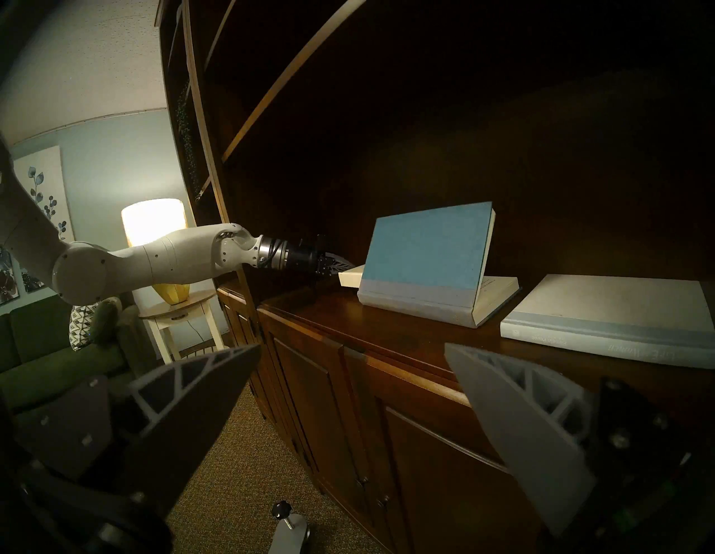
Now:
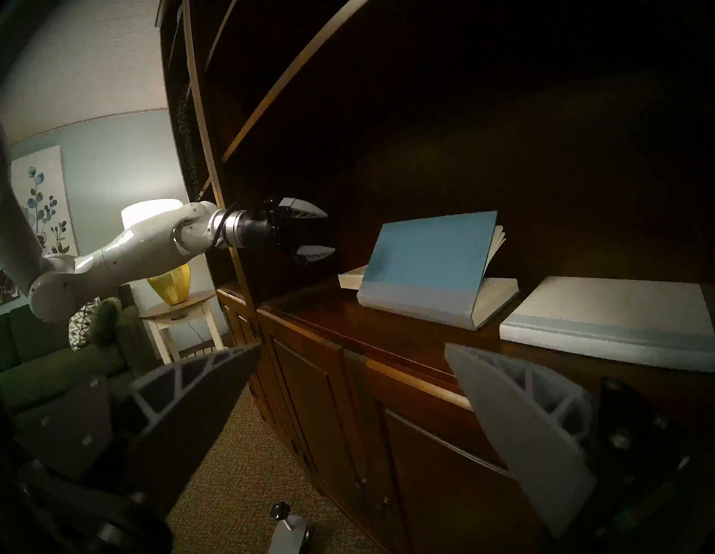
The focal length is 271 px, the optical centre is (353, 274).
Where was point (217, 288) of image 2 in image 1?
[217, 288]
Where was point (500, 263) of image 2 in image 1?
[500, 261]
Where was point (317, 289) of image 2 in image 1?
[317, 288]
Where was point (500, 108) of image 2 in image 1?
[500, 105]
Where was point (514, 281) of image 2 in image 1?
[515, 279]
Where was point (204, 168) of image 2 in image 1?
[204, 167]
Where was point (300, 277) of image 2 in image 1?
[301, 276]
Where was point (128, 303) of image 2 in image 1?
[129, 303]
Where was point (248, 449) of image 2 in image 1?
[249, 448]
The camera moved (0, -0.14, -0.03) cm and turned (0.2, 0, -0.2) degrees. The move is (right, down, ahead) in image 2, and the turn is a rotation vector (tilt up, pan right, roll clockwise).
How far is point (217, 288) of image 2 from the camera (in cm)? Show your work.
Same point in image 1: (217, 288)
Lens distortion: small
With the camera's turn undone = (217, 288) rotated by (-0.2, 0, 0.2) degrees = (217, 288)
Disparity in x = 217 − 217 = 0 px, too small to triangulate
Estimated depth ≈ 122.6 cm
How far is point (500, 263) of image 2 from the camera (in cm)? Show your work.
Same point in image 1: (500, 261)
Lens distortion: small
With the camera's turn undone = (500, 261) rotated by (-0.2, 0, 0.2) degrees = (500, 262)
Disparity in y = 262 − 263 = -1 px, too small to triangulate
Estimated depth ≈ 48.4 cm
